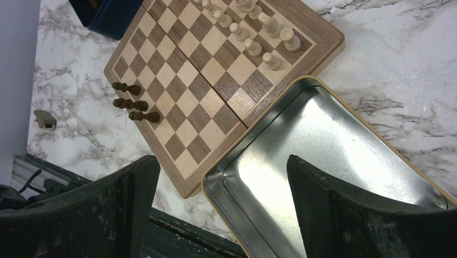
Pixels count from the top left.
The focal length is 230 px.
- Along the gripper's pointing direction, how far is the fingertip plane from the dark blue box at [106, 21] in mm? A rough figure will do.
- About 323 millimeters, forward only.
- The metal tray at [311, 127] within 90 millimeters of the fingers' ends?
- no
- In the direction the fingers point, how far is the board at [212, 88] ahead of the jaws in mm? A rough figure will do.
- 163 millimeters.
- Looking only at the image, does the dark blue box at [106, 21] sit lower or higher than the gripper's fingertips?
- The dark blue box at [106, 21] is higher in the image.
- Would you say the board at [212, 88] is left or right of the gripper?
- That's left.
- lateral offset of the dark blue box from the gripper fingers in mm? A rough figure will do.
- 207 millimeters to the left, approximately.
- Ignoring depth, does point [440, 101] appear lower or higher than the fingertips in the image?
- In the image, point [440, 101] appears higher than the fingertips.
